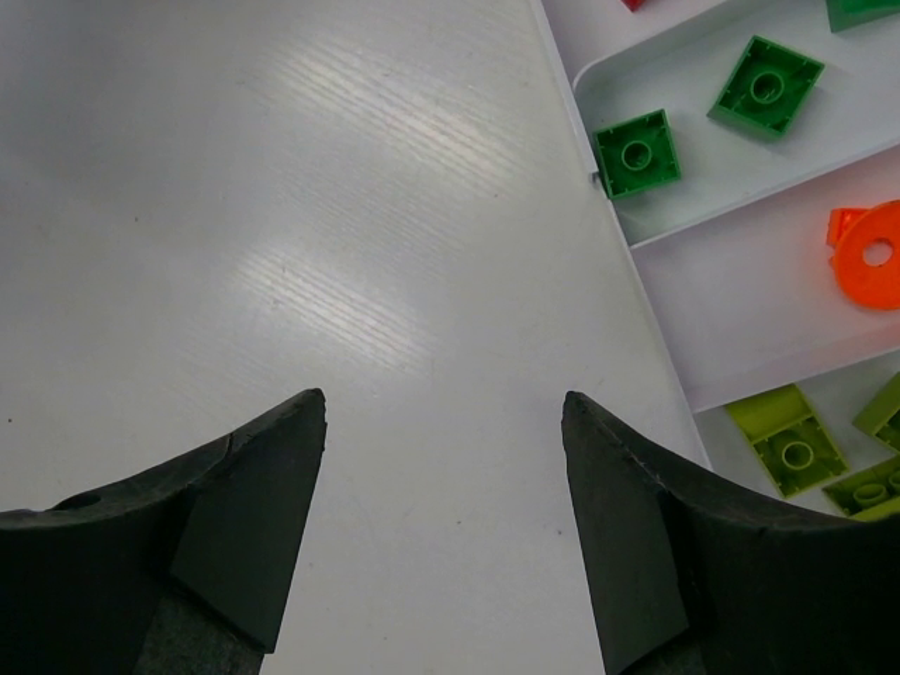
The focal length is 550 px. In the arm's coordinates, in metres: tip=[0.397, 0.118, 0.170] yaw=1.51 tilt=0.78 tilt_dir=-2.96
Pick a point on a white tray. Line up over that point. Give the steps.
White tray: pixel (746, 301)
Going straight down, the gripper lands at: (521, 333)
Error right in the image ≈ 0.110 m
Error up in the image ≈ 0.020 m
Image right, in the arm's axes = (cos(yaw), sin(yaw)) = (cos(1.51), sin(1.51)) = (0.061, 0.998)
Image up, in the arm's axes = (-sin(yaw), cos(yaw)) = (-0.998, 0.061)
Move = error right × image right + error up × image up = 0.110 × (0.061, 0.998) + 0.020 × (-0.998, 0.061) = (-0.013, 0.111) m
Target = tip + move = (0.397, 0.118) + (-0.013, 0.111) = (0.384, 0.229) m
Length of the move = √((-0.013)² + 0.111²) = 0.112 m
Lined up to begin with (within 0.02 m)? 0.112 ≥ 0.02, so no
